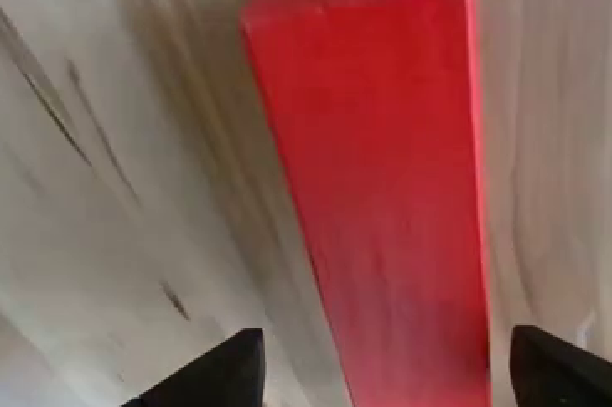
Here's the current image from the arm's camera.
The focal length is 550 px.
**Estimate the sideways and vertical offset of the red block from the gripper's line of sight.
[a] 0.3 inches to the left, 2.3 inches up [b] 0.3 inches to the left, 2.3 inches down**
[a]

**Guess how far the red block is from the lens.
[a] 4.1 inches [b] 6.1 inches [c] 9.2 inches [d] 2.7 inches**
[d]

